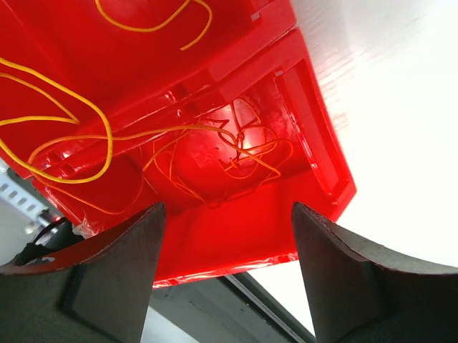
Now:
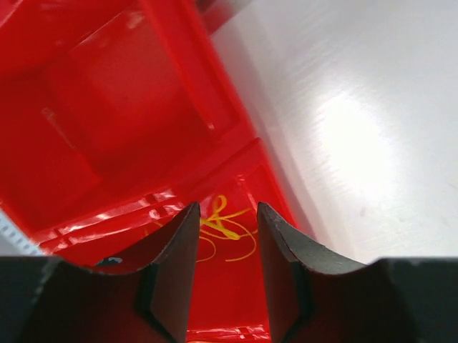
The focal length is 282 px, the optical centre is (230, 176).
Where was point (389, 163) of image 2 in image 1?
out of view
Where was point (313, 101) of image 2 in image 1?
out of view
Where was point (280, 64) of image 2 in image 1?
out of view
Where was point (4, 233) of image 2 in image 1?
out of view
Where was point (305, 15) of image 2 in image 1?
out of view
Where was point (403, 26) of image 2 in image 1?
out of view
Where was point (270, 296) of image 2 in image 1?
on the gripper
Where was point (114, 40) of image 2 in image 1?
out of view
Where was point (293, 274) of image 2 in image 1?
on the gripper
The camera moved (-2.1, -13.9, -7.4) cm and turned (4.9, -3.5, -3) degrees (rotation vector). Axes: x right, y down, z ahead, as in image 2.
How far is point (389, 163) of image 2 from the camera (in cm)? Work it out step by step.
In image 1: out of view, so can't triangulate
Estimated depth: about 19.8 cm
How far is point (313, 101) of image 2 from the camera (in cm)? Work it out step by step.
In image 1: out of view, so can't triangulate
Estimated depth: about 19.0 cm
